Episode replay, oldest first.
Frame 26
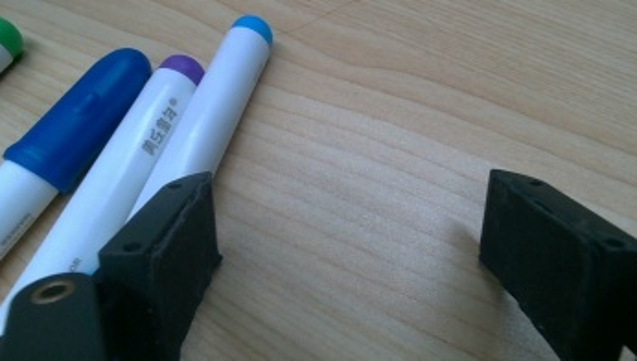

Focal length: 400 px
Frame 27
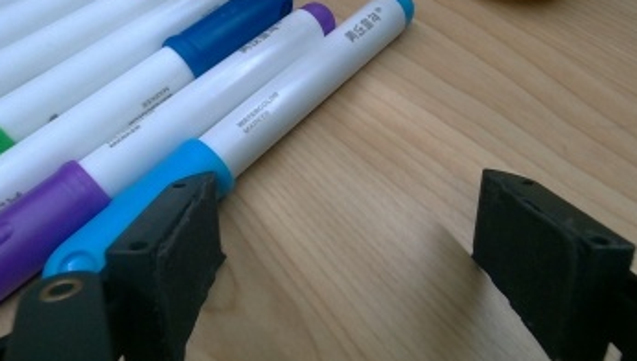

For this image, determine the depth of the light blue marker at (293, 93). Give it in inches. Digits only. 4.5
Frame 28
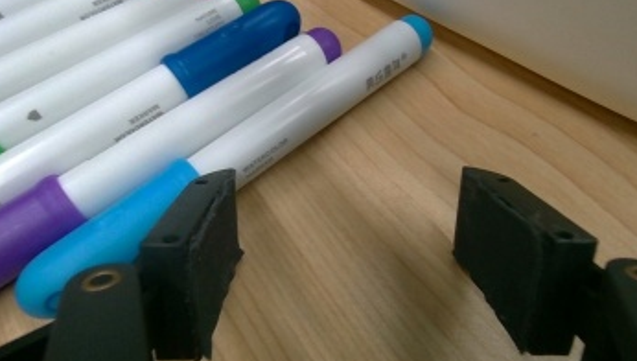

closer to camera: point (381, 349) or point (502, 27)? point (381, 349)
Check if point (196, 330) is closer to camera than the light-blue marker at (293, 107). Yes.
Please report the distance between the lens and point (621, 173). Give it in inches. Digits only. 4.8
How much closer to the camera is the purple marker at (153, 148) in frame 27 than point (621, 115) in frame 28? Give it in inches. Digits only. 1.0
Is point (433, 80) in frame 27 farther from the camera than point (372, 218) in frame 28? Yes.
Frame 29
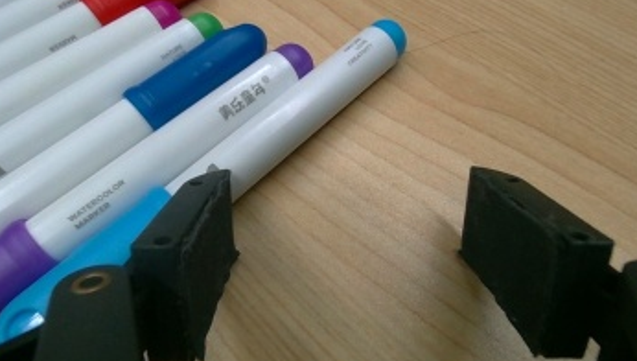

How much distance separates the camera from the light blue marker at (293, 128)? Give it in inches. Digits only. 4.4
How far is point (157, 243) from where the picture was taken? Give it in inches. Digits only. 2.5
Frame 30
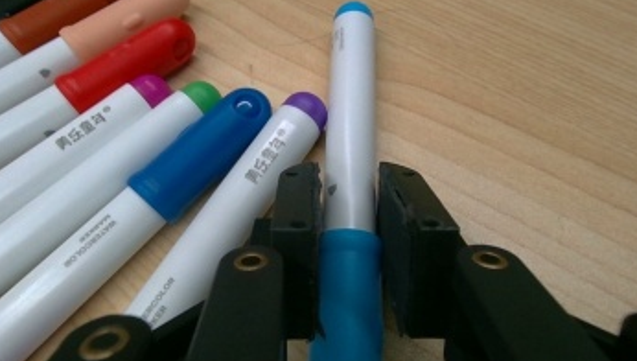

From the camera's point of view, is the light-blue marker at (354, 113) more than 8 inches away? No.
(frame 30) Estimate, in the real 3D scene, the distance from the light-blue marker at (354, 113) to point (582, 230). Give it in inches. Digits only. 2.9
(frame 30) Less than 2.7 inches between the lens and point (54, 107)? No.
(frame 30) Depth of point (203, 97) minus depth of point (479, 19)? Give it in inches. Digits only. -1.0
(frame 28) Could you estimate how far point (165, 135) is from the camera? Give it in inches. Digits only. 4.1
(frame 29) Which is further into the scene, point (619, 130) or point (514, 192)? point (619, 130)
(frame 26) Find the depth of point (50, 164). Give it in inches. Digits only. 4.2
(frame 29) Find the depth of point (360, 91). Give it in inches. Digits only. 4.9
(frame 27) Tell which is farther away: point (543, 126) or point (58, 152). point (543, 126)
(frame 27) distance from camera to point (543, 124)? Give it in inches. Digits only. 5.1
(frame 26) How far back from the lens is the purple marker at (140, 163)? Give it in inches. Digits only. 4.2
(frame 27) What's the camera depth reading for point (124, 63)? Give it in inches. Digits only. 4.6
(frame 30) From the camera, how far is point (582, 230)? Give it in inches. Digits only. 4.5
